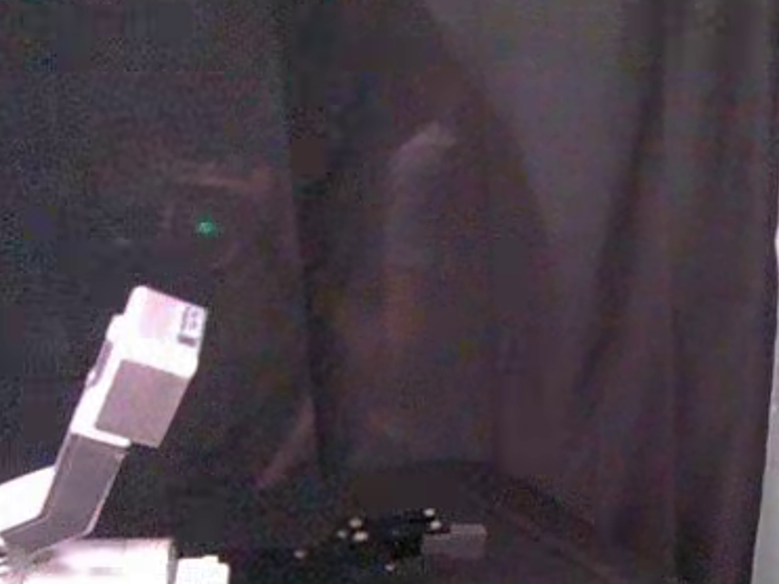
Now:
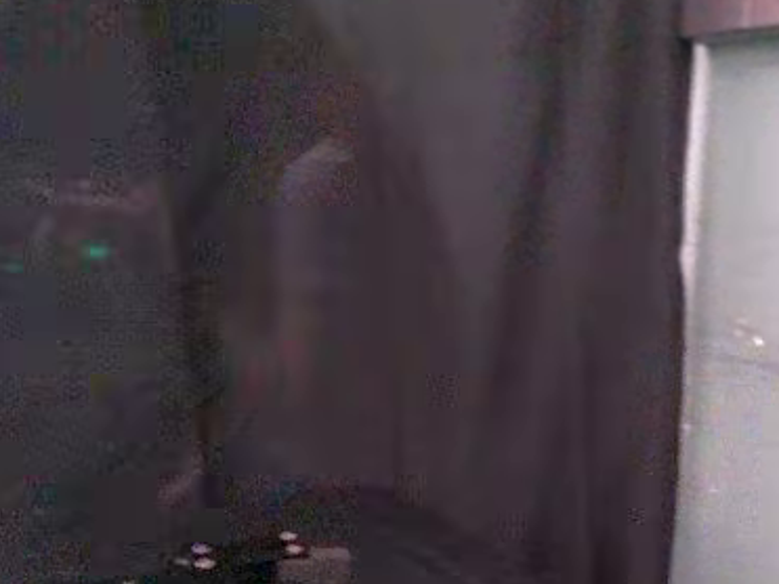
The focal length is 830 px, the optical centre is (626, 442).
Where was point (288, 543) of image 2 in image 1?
[430, 519]
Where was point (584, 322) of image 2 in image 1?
[677, 303]
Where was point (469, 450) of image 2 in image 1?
[563, 425]
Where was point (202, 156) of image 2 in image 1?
[324, 144]
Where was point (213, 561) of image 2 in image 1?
[367, 534]
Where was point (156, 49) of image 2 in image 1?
[285, 43]
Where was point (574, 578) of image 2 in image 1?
[659, 551]
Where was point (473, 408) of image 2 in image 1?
[568, 385]
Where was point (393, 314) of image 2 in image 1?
[495, 293]
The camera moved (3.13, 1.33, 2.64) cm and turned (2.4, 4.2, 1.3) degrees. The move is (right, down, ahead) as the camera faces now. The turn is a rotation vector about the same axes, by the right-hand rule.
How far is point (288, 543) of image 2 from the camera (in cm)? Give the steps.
In image 1: (430, 519)
Lens distortion: small
Corrected for the turn = (430, 519) rotated by (-2.4, -4.2, -1.3) degrees = (366, 561)
Shift in x = 366 − 288 = 78 px
Pixels from centre = 366 − 626 = -260 px
Depth = (focal length × move right − pixels from centre × move ahead) / shift = (830 × 3.13 − (-260) × 2.64) / 78 = (2597.9 − (-686.4)) / 78 = 3284.3 / 78 = 42.1 cm
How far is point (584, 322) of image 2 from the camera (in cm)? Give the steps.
In image 1: (677, 303)
Lens distortion: small
Corrected for the turn = (677, 303) rotated by (-2.4, -4.2, -1.3) degrees = (613, 338)
Shift in x = 613 − 584 = 29 px
Pixels from centre = 613 − 626 = -13 px
Depth = (focal length × move right − pixels from centre × move ahead) / shift = (830 × 3.13 − (-13) × 2.64) / 29 = (2597.9 − (-34.32)) / 29 = 2632.22 / 29 = 90.8 cm
